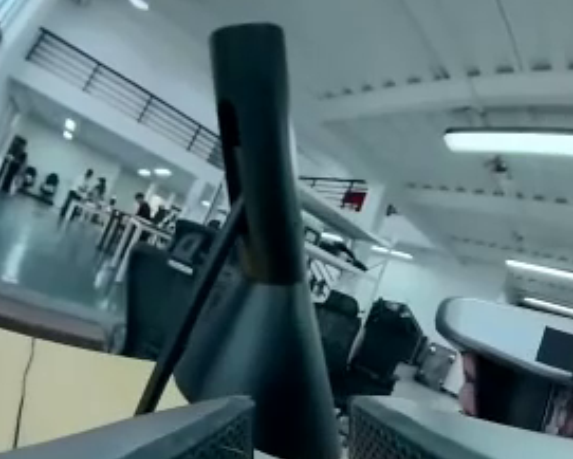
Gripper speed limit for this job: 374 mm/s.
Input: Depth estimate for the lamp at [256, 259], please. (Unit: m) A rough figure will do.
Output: Roughly 0.2 meters.
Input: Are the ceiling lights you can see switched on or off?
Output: Switched on
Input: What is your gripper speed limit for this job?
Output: The gripper speed limit for this job is 374 mm/s.
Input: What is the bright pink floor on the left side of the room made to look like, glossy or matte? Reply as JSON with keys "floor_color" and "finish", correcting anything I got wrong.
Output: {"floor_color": "grey-green, not bright pink", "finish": "glossy"}
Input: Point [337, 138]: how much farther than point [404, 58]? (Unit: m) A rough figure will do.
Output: Roughly 1.3 meters.
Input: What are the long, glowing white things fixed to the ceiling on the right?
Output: Ceiling lights
